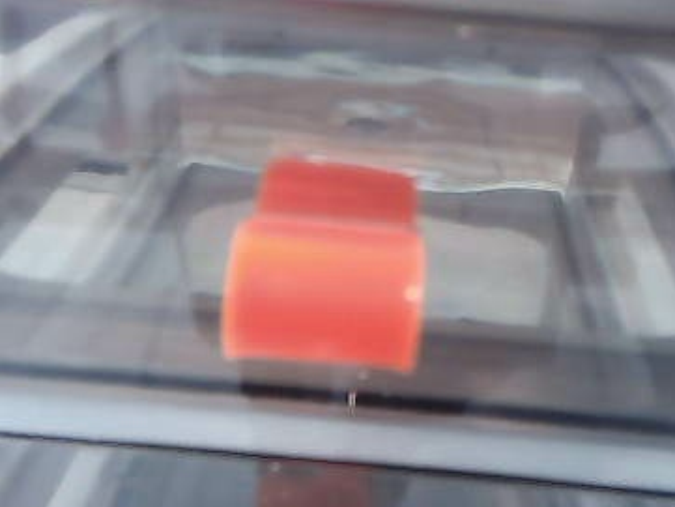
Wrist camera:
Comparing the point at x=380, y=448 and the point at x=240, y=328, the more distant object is the point at x=380, y=448.
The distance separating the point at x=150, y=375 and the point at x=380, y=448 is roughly 26 mm.
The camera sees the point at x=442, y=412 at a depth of 89 mm.
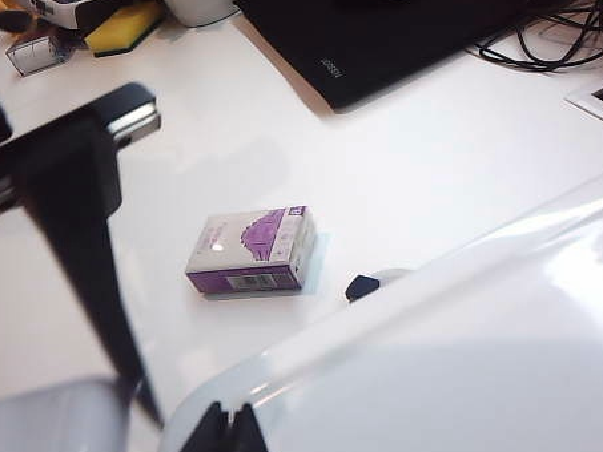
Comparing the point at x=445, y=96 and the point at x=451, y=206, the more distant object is the point at x=445, y=96.
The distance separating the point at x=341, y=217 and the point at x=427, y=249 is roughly 74 mm.
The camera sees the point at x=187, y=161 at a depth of 559 mm.
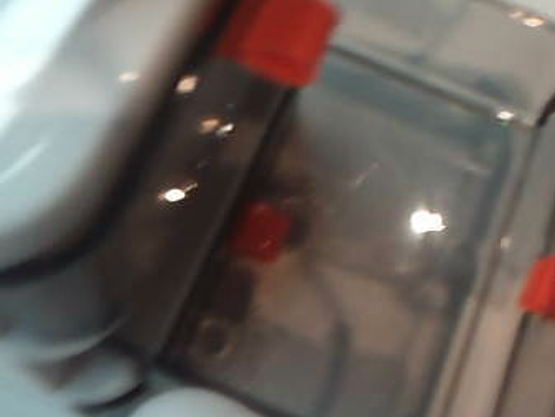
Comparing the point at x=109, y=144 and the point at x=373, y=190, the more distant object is the point at x=373, y=190.
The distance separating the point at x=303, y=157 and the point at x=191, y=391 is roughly 169 mm.
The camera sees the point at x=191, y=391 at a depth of 119 mm.
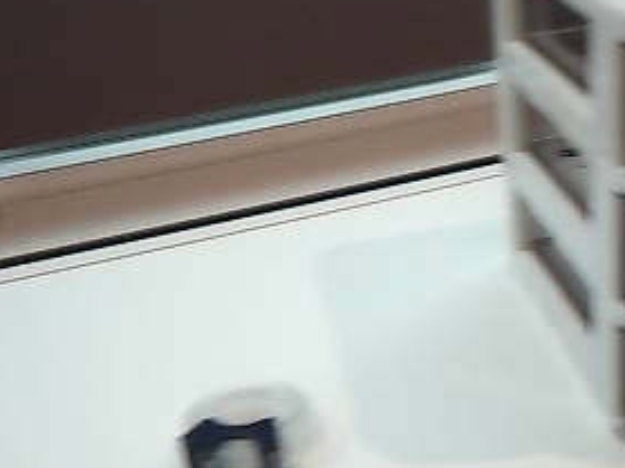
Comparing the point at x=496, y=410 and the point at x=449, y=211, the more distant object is the point at x=449, y=211.
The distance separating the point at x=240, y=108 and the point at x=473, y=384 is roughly 338 mm.
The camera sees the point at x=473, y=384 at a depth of 409 mm.
